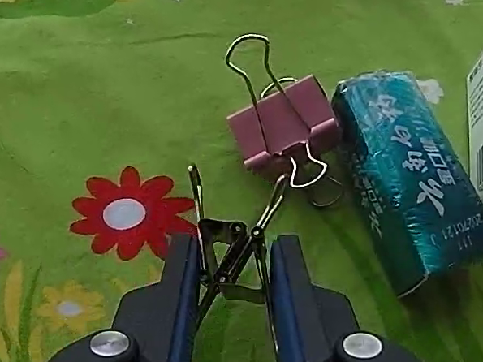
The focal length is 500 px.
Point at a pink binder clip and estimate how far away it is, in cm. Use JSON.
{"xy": [286, 128], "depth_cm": 15.6}
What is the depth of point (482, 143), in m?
0.17
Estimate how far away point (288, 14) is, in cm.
21.6
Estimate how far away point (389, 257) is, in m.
0.15
